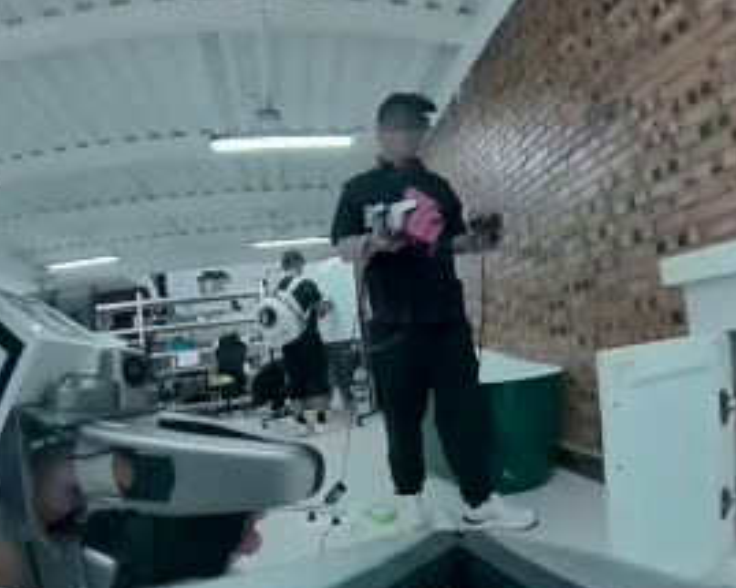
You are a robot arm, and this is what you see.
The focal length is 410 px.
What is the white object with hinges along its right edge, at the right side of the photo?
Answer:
It is an open cabinet door.
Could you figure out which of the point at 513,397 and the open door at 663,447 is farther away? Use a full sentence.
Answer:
Of the point at 513,397 and the open door at 663,447, the one with the larger depth is the point at 513,397.
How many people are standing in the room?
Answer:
Two people are plainly seen standing in the room.
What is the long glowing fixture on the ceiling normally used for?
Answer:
Lighting the room
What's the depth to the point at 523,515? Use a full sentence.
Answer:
From where the picture was taken, the point at 523,515 is about 4.4 ft away.
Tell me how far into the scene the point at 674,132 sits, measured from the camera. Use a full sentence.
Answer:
The range from the camera to the point at 674,132 is 3.5 ft.
